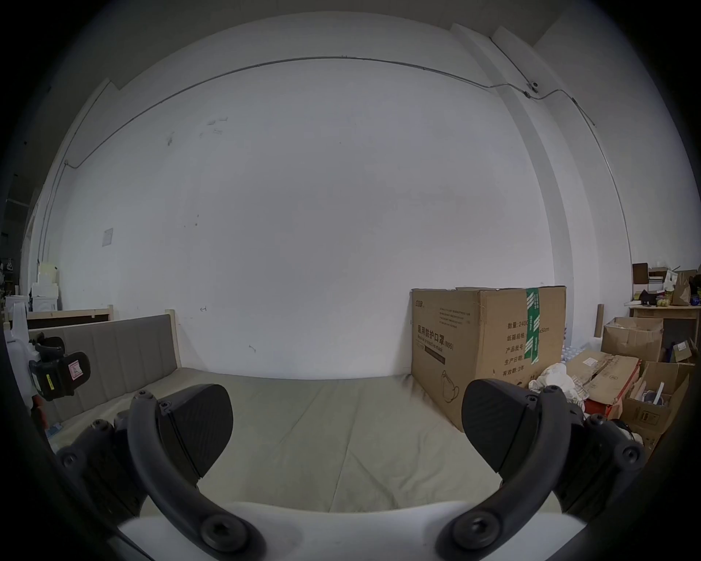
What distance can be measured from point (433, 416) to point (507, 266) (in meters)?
1.148

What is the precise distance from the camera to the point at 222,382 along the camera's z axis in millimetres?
912

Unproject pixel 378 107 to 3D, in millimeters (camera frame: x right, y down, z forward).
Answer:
(209, -1294, 1193)

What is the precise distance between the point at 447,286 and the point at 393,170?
2.588 ft

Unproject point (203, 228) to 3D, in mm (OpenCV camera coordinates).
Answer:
(-941, -338, 1085)

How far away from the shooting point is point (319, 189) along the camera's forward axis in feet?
3.741

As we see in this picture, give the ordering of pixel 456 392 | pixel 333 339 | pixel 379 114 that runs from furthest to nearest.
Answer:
1. pixel 379 114
2. pixel 333 339
3. pixel 456 392

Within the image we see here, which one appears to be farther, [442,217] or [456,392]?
[442,217]

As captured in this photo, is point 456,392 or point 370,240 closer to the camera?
point 456,392

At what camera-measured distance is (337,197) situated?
3.756ft

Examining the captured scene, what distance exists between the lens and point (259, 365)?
1.076 meters

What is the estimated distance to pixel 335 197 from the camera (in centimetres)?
114.4

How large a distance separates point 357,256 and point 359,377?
2.247ft

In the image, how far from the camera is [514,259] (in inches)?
47.59

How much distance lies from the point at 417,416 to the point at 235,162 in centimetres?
174.2

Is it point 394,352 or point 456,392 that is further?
point 394,352

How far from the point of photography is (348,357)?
3.653 ft

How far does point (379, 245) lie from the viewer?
3.767 ft

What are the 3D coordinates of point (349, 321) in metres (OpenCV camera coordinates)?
(-0.005, 0.222, 1.123)

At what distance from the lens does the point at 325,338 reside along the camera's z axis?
3.641 ft

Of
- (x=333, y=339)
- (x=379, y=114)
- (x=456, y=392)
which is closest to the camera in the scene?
(x=456, y=392)

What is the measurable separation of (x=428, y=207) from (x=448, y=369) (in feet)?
3.056

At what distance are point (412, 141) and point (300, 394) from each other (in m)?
1.675
